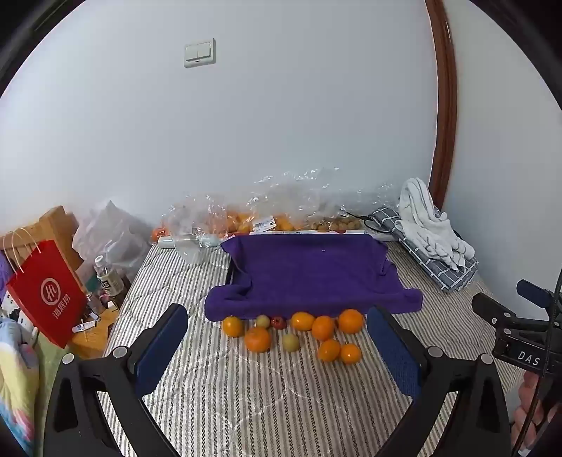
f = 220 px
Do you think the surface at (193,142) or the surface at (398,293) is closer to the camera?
The surface at (398,293), it seems.
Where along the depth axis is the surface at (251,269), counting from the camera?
The surface at (251,269) sits about 17.6 inches away.
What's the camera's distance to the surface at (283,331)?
Maybe 13.0 inches.
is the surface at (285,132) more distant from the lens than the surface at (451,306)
Yes
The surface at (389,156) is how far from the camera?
The depth is 23.2 inches.
